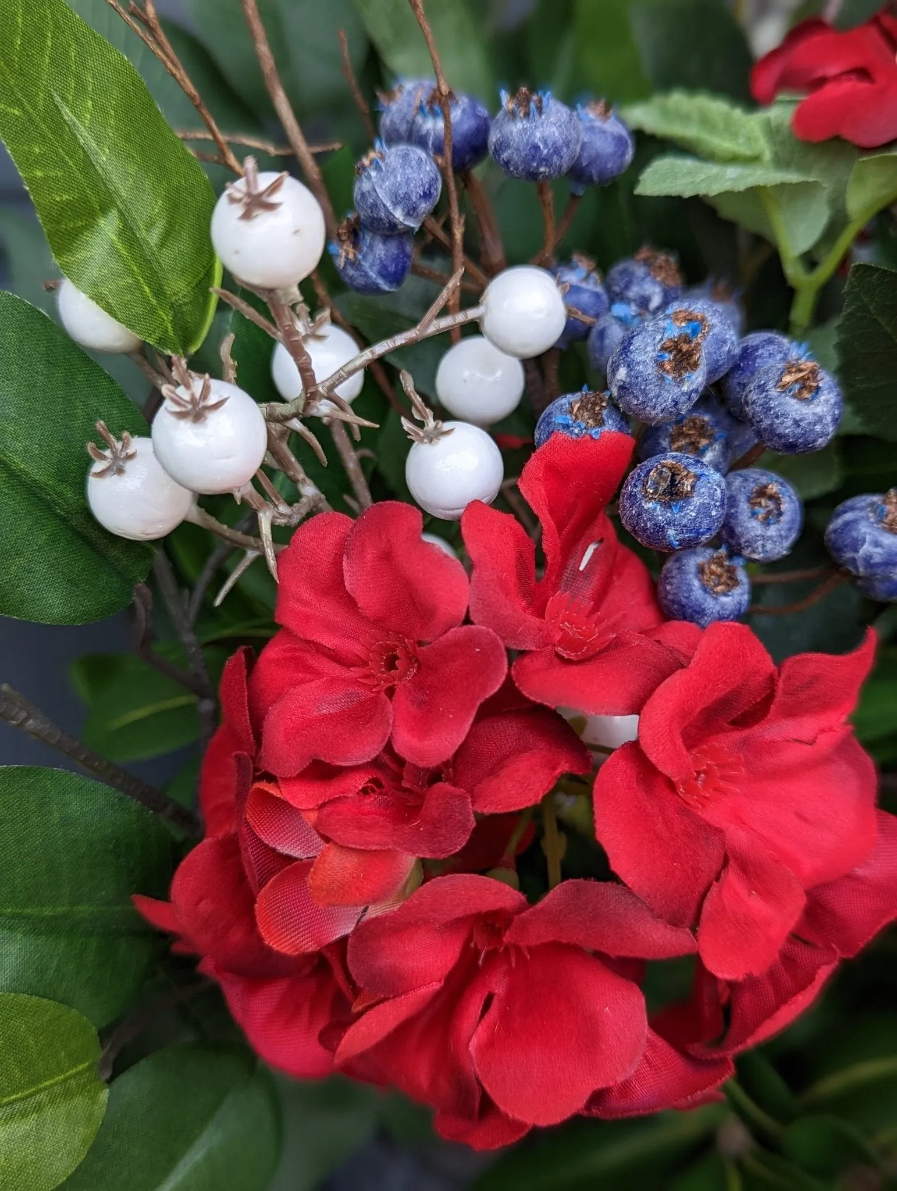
Operator: From the camera, how far is the artificial blueberry seen at (660, 367)? No need to be exact. Tell me briefly.
Robot: The artificial blueberry seen at (660, 367) sits about 0.14 m away.
Operator: From the camera, how far is the blue-gray berry seen at (672, 502)? No need to be exact. Tell me briefly.
Robot: The blue-gray berry seen at (672, 502) sits about 0.13 m away.
Operator: From the camera, how far is the surface at (95, 880)? No need to be exact. Tell me briefly.
Robot: The surface at (95, 880) sits about 0.16 m away.
Operator: From the camera, how far is the waxy white sphere seen at (269, 234)? No need to be exact. Tell me briefly.
Robot: The waxy white sphere seen at (269, 234) sits about 0.12 m away.
Operator: From the camera, how far is the surface at (357, 766)? No need to be exact. Tell me briefly.
Robot: The surface at (357, 766) sits about 0.13 m away.
Operator: From the camera, how far is the surface at (291, 750)? No need to be exact. Tell me briefly.
Robot: The surface at (291, 750) sits about 0.13 m away.
